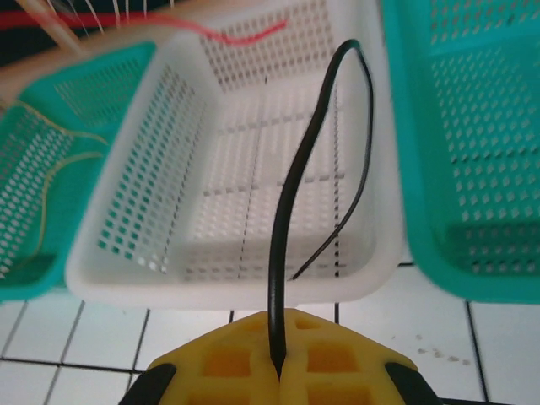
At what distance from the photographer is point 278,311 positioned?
75mm

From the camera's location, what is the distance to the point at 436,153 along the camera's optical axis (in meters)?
0.321

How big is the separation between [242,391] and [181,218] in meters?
0.341

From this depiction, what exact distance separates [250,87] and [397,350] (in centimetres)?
36.6

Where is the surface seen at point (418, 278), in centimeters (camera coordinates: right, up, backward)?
(12.3, -5.9, -27.3)

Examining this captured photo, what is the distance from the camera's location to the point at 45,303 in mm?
413

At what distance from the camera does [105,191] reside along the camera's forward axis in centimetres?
31.4

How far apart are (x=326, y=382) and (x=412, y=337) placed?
230 millimetres

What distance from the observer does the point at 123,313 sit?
14.28 inches

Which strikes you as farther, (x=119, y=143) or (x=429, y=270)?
(x=119, y=143)

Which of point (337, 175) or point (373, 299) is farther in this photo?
point (337, 175)

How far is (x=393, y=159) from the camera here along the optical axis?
0.216m

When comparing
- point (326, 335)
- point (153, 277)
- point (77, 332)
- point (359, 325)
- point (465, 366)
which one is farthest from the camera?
point (77, 332)

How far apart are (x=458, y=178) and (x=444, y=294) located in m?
0.109

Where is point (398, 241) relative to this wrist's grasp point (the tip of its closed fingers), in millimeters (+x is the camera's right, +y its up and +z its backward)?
(71, 14, -95)

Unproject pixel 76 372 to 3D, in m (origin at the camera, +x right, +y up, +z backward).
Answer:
(-0.203, -0.174, -0.346)

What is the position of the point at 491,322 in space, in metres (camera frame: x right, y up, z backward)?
(0.162, -0.085, -0.240)

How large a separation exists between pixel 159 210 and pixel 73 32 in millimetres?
360

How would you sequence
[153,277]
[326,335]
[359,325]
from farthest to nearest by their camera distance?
[153,277] → [359,325] → [326,335]

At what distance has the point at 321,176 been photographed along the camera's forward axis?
35.5 centimetres

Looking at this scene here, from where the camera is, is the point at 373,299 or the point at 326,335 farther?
the point at 373,299

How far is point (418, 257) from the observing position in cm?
18.0

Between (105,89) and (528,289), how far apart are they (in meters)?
0.556

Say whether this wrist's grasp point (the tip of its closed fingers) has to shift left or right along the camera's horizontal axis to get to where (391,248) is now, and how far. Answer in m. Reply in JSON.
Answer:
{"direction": "right", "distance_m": 0.067}

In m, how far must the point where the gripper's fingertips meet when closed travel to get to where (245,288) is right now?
0.117

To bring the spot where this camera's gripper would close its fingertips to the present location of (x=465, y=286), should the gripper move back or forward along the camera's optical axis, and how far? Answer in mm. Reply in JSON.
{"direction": "forward", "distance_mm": 72}

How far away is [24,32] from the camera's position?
52.0 centimetres
